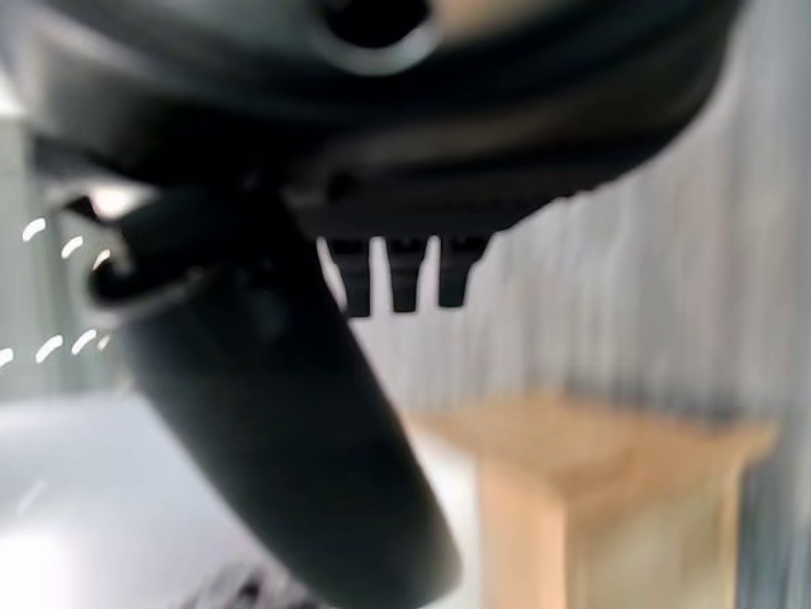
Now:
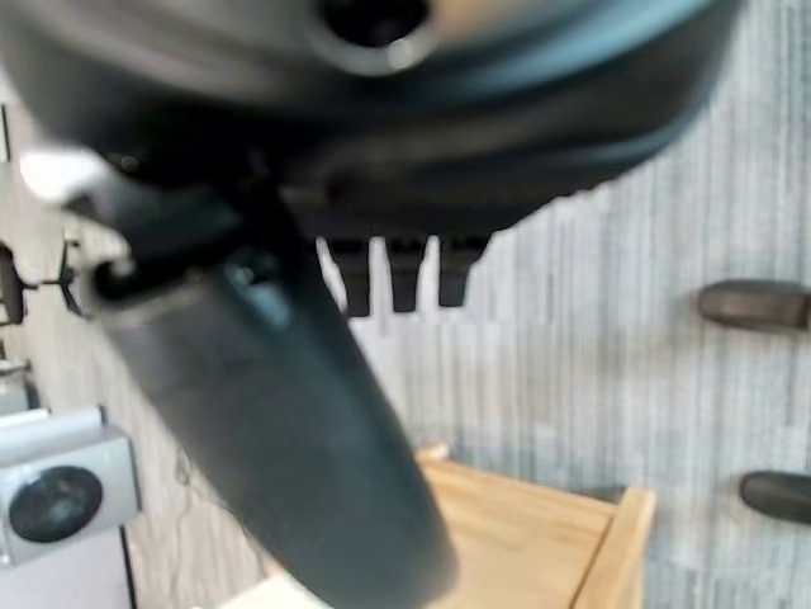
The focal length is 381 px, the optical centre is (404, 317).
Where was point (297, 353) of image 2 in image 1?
on the gripper
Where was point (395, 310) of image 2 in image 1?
on the gripper
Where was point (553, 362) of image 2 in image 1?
[650, 302]
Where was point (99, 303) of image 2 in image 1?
on the gripper
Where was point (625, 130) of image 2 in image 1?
on the gripper
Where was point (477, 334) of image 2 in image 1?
[577, 281]
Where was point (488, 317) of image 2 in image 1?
[588, 264]
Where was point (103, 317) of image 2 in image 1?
on the gripper
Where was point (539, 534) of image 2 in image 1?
[597, 439]
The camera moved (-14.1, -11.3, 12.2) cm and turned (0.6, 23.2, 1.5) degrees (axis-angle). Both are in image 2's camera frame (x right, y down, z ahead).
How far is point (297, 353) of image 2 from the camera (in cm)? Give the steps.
In image 1: it moves with the camera, so can't triangulate
Depth ≈ 5.7 cm
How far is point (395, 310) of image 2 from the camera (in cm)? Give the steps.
In image 1: it moves with the camera, so can't triangulate
Depth ≈ 16.3 cm
